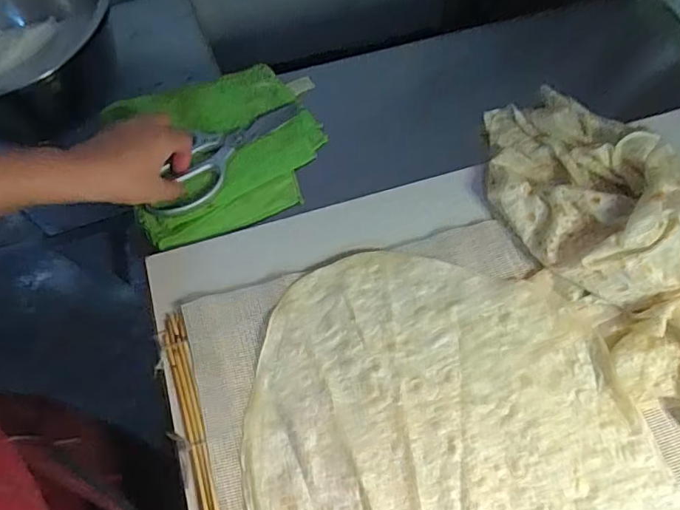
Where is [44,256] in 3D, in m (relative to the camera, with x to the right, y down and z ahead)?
(-0.848, 0.005, 1.477)

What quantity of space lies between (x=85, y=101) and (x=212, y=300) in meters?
0.474

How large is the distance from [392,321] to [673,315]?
0.242 metres

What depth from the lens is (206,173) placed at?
0.567m

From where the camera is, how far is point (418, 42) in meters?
0.684

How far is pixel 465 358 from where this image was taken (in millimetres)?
475

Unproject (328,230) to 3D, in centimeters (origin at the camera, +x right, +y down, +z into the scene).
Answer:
(-1.2, -2.5, 53.1)

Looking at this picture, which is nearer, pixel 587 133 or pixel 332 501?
pixel 332 501

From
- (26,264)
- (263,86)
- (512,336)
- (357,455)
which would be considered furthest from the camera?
(26,264)

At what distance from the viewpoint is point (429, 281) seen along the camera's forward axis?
0.507 m

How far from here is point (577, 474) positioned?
0.433 meters

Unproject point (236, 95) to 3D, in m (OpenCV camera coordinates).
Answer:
(-0.123, -0.189, 0.609)

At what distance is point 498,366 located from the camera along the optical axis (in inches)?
18.52

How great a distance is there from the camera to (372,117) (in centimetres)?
79.7

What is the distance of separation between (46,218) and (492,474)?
3.501 ft

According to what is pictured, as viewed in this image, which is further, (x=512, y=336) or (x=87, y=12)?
(x=87, y=12)

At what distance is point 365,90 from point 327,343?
416mm

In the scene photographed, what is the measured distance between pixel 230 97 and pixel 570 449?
504mm

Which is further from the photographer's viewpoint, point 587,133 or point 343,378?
point 587,133

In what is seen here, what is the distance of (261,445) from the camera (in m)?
0.438

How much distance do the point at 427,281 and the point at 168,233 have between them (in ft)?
0.911

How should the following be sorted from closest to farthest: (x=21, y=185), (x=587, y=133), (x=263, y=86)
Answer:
(x=21, y=185), (x=587, y=133), (x=263, y=86)

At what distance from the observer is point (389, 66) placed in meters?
0.709
